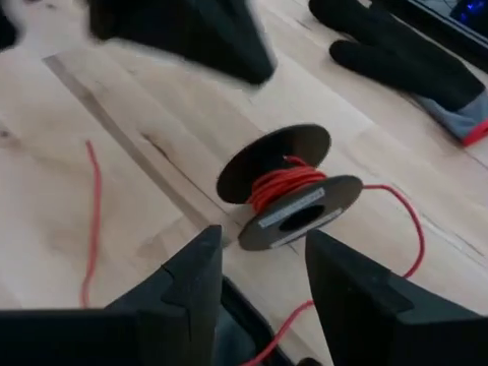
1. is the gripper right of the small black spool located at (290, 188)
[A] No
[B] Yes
[A]
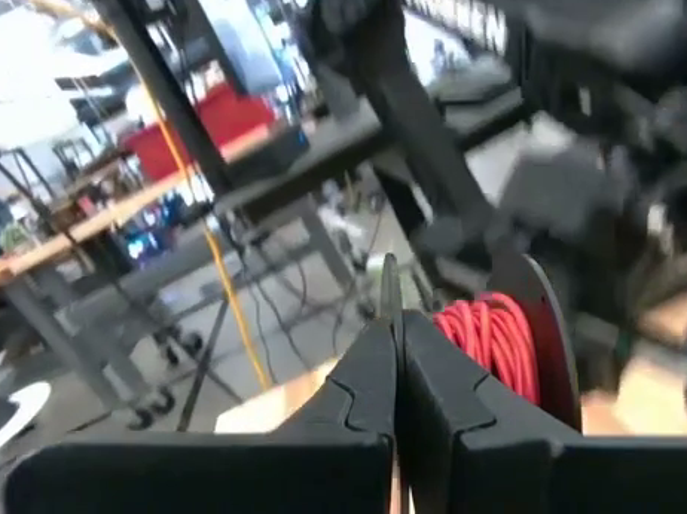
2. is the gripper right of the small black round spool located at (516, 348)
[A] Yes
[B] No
[B]
